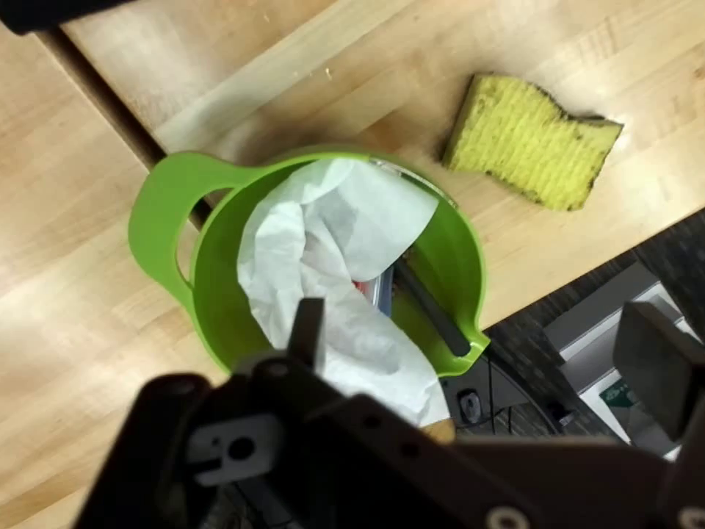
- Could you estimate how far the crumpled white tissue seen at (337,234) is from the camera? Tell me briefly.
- Around 35.4 cm.
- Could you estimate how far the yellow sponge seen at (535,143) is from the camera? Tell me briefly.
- Around 36.9 cm.
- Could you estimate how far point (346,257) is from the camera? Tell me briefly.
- Around 35.4 cm.
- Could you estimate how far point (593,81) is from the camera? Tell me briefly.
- Around 38.4 cm.
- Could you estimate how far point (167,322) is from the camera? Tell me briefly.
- Around 45.9 cm.
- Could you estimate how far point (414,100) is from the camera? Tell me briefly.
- Around 38.6 cm.
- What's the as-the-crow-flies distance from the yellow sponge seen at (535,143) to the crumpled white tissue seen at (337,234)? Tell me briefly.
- My estimate is 15.2 cm.
